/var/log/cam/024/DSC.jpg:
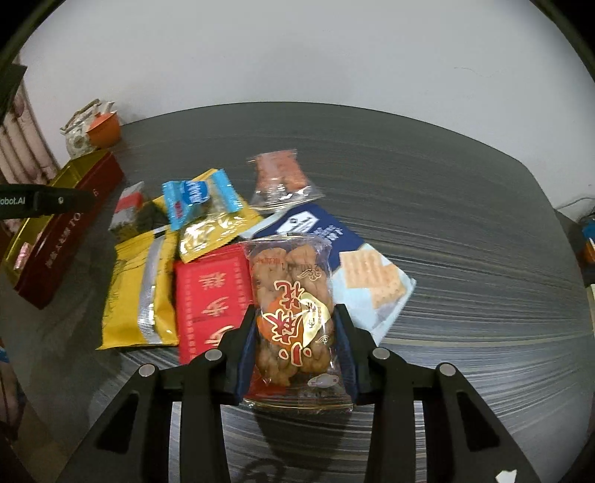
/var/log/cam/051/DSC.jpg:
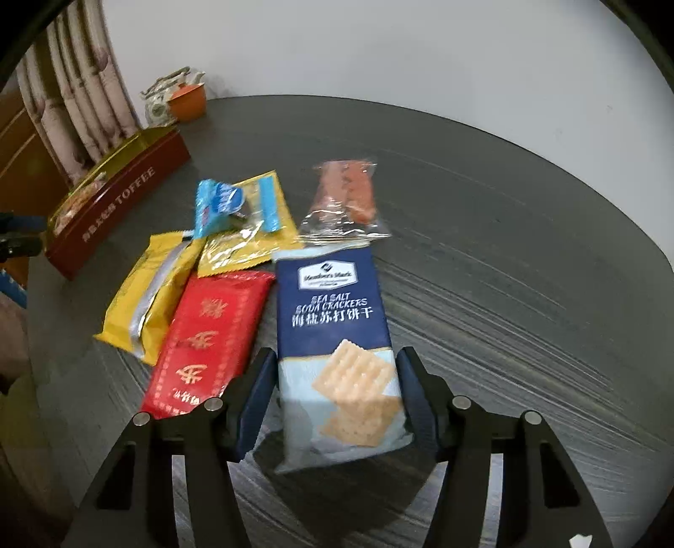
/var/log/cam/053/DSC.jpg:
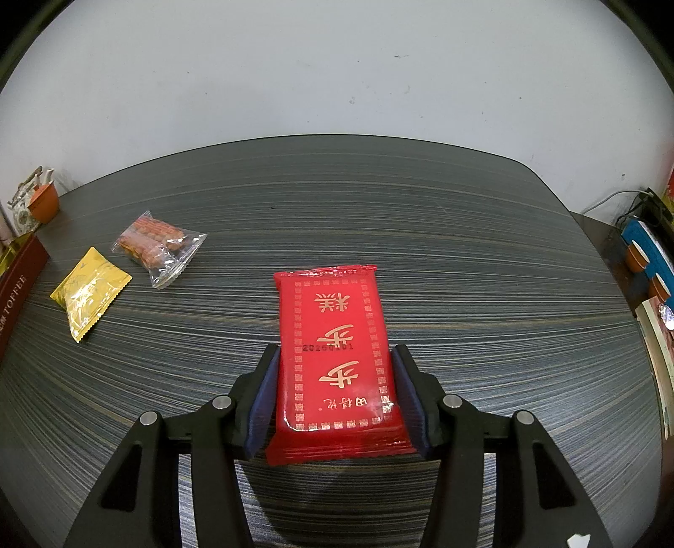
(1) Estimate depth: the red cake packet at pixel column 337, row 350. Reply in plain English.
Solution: The depth is 0.107m.
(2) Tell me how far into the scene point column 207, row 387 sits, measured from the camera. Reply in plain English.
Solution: About 0.115m from the camera.
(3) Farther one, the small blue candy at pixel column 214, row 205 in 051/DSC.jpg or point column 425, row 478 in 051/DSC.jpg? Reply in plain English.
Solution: My answer is the small blue candy at pixel column 214, row 205 in 051/DSC.jpg.
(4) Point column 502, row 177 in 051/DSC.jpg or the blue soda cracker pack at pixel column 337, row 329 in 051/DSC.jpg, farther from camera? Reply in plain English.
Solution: Point column 502, row 177 in 051/DSC.jpg is deeper.
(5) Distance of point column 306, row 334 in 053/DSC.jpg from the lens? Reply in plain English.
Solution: Its depth is about 0.113m.
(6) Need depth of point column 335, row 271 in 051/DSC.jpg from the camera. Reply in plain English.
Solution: Estimated at 0.135m.
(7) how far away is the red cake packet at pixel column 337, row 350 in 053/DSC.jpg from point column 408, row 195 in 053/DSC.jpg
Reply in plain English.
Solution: The distance is about 0.173m.
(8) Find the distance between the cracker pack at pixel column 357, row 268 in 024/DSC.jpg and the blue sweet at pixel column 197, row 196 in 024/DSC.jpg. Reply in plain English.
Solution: They're about 0.122m apart.
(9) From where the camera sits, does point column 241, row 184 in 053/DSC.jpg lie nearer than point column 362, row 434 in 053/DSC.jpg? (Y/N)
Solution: N
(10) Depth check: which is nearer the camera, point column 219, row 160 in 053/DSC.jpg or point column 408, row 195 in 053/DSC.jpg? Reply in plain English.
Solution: That's point column 408, row 195 in 053/DSC.jpg.
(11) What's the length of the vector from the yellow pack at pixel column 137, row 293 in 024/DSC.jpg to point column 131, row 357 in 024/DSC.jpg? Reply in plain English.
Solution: Just about 0.049m.
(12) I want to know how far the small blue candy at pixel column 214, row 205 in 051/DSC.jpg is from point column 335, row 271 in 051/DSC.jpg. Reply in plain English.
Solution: About 0.093m, straight-line.
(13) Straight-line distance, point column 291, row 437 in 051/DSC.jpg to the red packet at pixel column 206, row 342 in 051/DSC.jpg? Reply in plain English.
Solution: My estimate is 0.069m.
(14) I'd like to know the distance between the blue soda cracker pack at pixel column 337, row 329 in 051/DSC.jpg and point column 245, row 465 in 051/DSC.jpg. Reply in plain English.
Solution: Around 0.085m.
